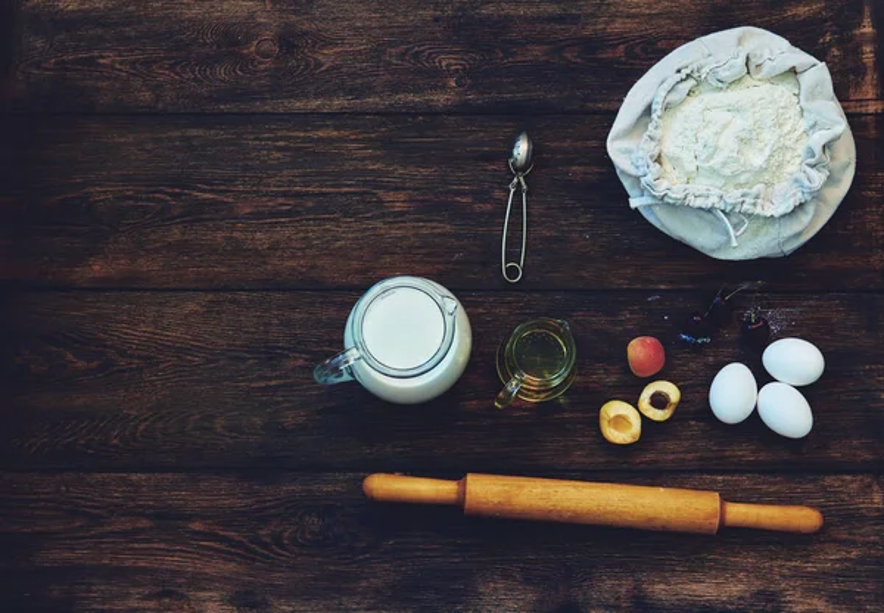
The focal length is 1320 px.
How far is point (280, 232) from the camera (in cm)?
124.9
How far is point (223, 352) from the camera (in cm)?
123.7
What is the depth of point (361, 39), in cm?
127.3
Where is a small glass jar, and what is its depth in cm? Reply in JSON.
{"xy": [537, 361], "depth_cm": 121.4}
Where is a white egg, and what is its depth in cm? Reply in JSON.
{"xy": [793, 361], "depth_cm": 119.4}
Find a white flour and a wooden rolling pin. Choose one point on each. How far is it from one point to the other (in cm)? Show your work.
White flour: pixel (734, 134), depth ~ 118.3 cm
Wooden rolling pin: pixel (593, 504), depth ~ 116.4 cm
Gap in the image plane ~ 35.4 cm
Depth gap = 118.3 - 116.4 = 1.9 cm
Distance = sqrt(gap in the image plane**2 + depth gap**2) = sqrt(35.4**2 + 1.9**2) = 35.5 cm
